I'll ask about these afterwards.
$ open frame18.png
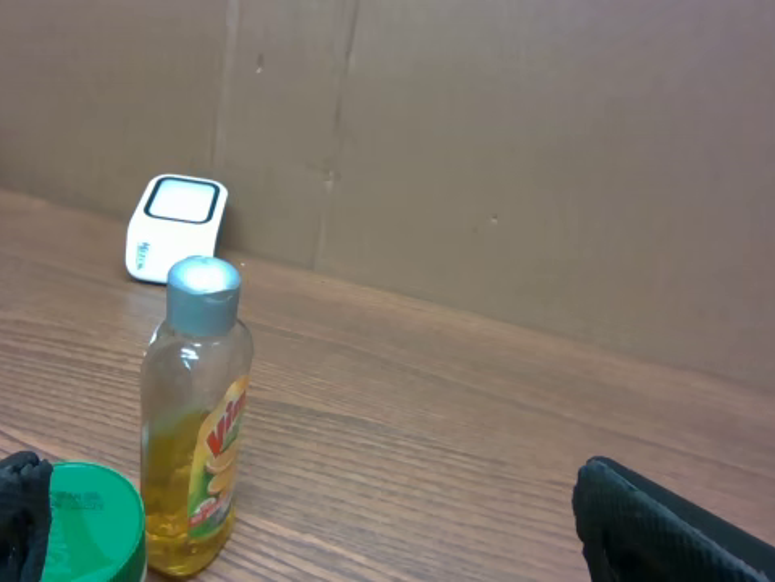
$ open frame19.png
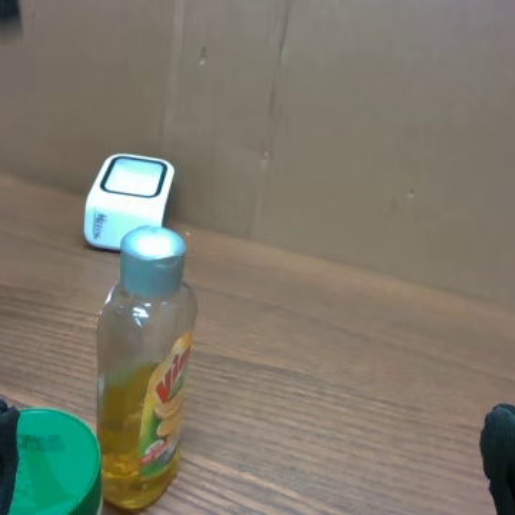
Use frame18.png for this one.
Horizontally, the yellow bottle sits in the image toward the left.
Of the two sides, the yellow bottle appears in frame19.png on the left.
